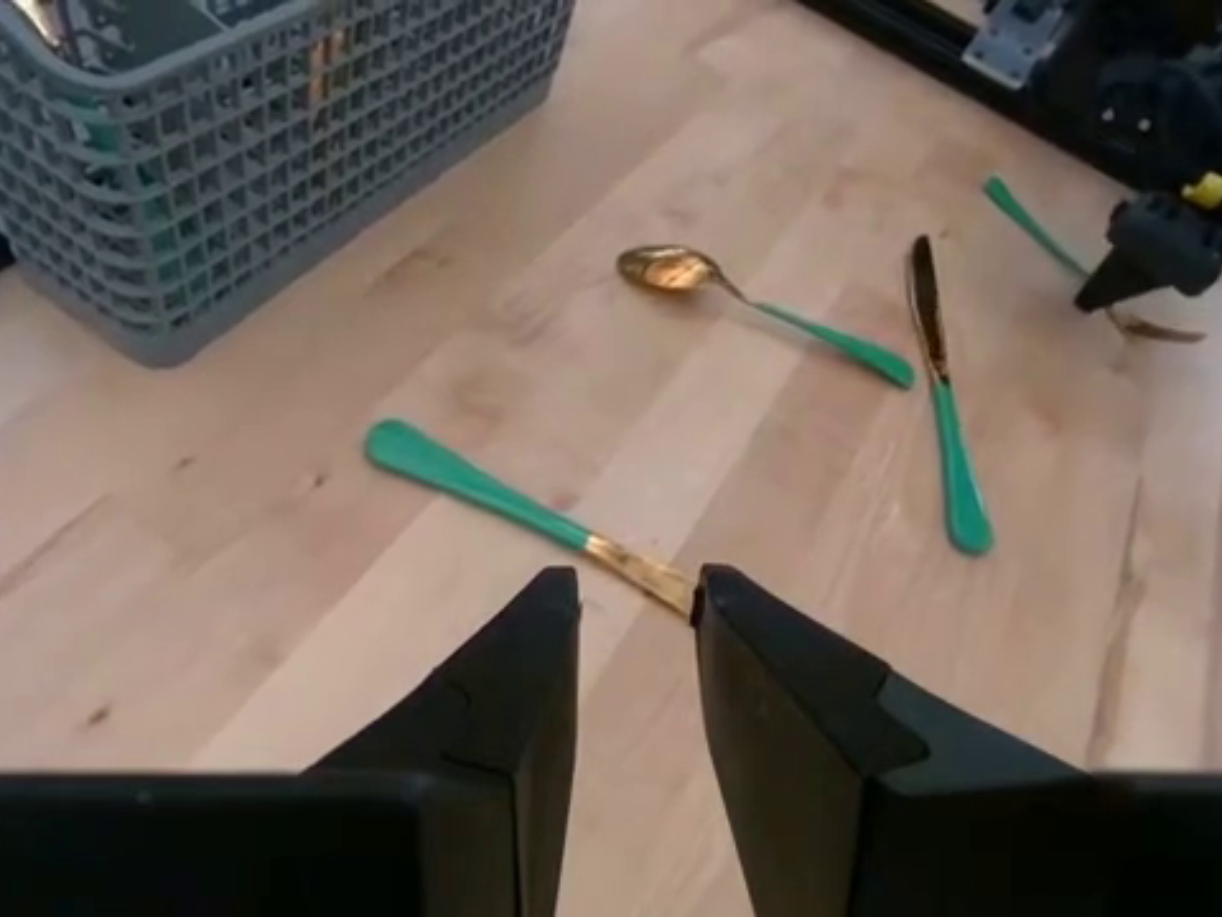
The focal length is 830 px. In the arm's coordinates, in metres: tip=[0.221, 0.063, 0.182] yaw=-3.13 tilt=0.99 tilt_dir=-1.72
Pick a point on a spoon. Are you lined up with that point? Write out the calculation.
Spoon: at (673, 268)
Going straight down, the gripper lands at: (460, 864)
Gap right in the image ≈ 0.085 m
Gap up in the image ≈ 0.284 m
Image right, in the arm's axes = (cos(yaw), sin(yaw)) = (cos(-3.13), sin(-3.13)) = (-1.000, -0.012)
Image up, in the arm's axes = (-sin(yaw), cos(yaw)) = (0.012, -1.000)
Move = gap right · image right + gap up · image up = 0.085 · (-1.000, -0.012) + 0.284 · (0.012, -1.000) = (-0.082, -0.285) m
Target = tip + move = (0.221, 0.063) + (-0.082, -0.285) = (0.139, -0.222) m
Length of the move = √((-0.082)² + (-0.285)²) = 0.297 m
Lined up (within 0.02 m)? 0.297 ≥ 0.02, so no
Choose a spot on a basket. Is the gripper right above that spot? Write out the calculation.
Basket: at (197, 136)
Going straight down, the gripper lands at: (460, 864)
Gap right in the image ≈ -0.117 m
Gap up in the image ≈ 0.197 m
Image right, in the arm's axes = (cos(yaw), sin(yaw)) = (cos(-3.13), sin(-3.13)) = (-1.000, -0.012)
Image up, in the arm's axes = (-sin(yaw), cos(yaw)) = (0.012, -1.000)
Move = gap right · image right + gap up · image up = -0.117 · (-1.000, -0.012) + 0.197 · (0.012, -1.000) = (0.119, -0.196) m
Target = tip + move = (0.221, 0.063) + (0.119, -0.196) = (0.340, -0.133) m
Length of the move = √(0.119² + (-0.196)²) = 0.229 m
Lined up (within 0.02 m)? 0.229 ≥ 0.02, so no
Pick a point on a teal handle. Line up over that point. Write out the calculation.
Teal handle: at (400, 447)
Going straight down, the gripper lands at: (460, 864)
Gap right in the image ≈ -0.037 m
Gap up in the image ≈ 0.153 m
Image right, in the arm's axes = (cos(yaw), sin(yaw)) = (cos(-3.13), sin(-3.13)) = (-1.000, -0.012)
Image up, in the arm's axes = (-sin(yaw), cos(yaw)) = (0.012, -1.000)
Move = gap right · image right + gap up · image up = -0.037 · (-1.000, -0.012) + 0.153 · (0.012, -1.000) = (0.039, -0.153) m
Target = tip + move = (0.221, 0.063) + (0.039, -0.153) = (0.260, -0.090) m
Length of the move = √(0.039² + (-0.153)²) = 0.158 m
Lined up already (within 0.02 m)? 0.158 ≥ 0.02, so no
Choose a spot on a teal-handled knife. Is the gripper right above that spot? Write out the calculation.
Teal-handled knife: at (961, 492)
Going straight down, the gripper lands at: (460, 864)
Gap right in the image ≈ 0.226 m
Gap up in the image ≈ 0.171 m
Image right, in the arm's axes = (cos(yaw), sin(yaw)) = (cos(-3.13), sin(-3.13)) = (-1.000, -0.012)
Image up, in the arm's axes = (-sin(yaw), cos(yaw)) = (0.012, -1.000)
Move = gap right · image right + gap up · image up = 0.226 · (-1.000, -0.012) + 0.171 · (0.012, -1.000) = (-0.224, -0.174) m
Target = tip + move = (0.221, 0.063) + (-0.224, -0.174) = (-0.003, -0.111) m
Length of the move = √((-0.224)² + (-0.174)²) = 0.284 m
Lined up (within 0.02 m)? 0.284 ≥ 0.02, so no
